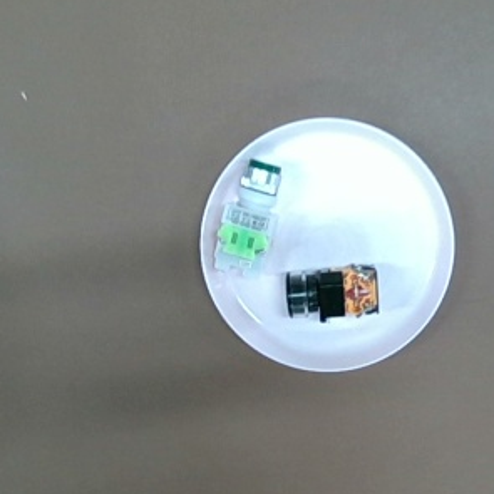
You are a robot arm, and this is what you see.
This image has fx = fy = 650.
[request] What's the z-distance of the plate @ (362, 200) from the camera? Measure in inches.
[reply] 18.8
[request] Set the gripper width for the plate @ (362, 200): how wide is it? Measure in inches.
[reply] 7.3
